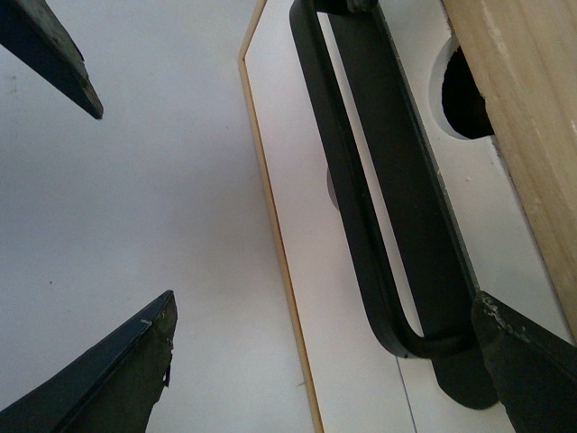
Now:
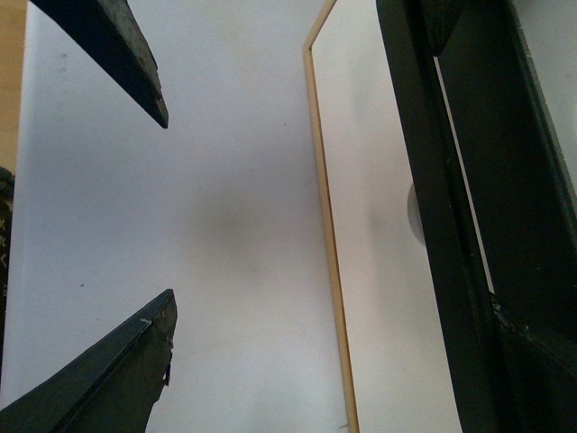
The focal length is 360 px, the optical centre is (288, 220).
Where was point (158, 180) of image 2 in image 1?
[114, 185]
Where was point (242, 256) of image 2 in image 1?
[197, 246]
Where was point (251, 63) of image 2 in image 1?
[192, 75]
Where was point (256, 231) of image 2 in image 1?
[208, 223]
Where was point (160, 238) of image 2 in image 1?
[120, 236]
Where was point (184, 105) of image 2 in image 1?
[132, 116]
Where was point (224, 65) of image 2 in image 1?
[167, 78]
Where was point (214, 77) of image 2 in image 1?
[158, 89]
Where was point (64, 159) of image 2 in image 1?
[23, 171]
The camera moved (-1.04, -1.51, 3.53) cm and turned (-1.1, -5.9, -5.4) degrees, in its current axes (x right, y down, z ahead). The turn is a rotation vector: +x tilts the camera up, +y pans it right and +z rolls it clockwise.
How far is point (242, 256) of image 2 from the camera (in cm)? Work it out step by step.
In image 1: (197, 246)
Lens distortion: small
With the camera's turn undone = (197, 246) rotated by (1.1, 5.9, 5.4) degrees = (234, 232)
Shift in y = 232 - 256 = -24 px
Pixels from centre = 232 - 220 = 12 px
Depth = (focal length * move down - pixels from centre * move ahead) / shift = (360 * (-1.51) - 12 * 3.53) / (-24) = (-543.6 - 42.36) / (-24) = -585.96 / (-24) = 24.4 cm
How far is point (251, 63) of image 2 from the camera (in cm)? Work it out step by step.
In image 1: (192, 75)
Lens distortion: small
With the camera's turn undone = (192, 75) rotated by (1.1, 5.9, 5.4) degrees = (244, 63)
Shift in x = 244 - 251 = -7 px, too small to triangulate
Depth by eye ≈ 28.2 cm
